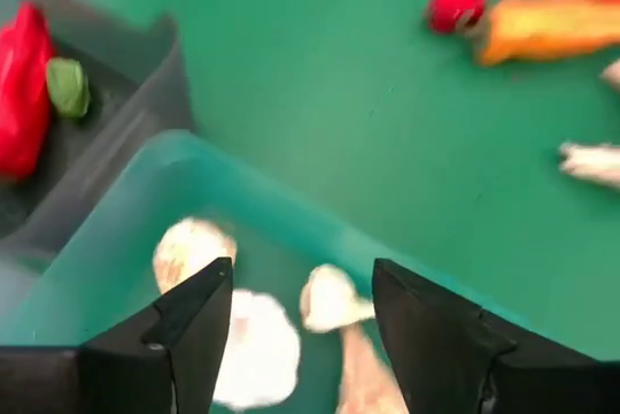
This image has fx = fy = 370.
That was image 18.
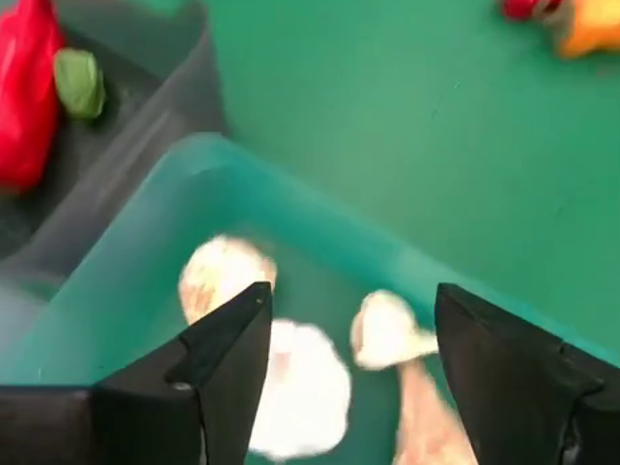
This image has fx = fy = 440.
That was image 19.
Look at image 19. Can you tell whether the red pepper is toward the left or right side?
left
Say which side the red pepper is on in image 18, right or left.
left
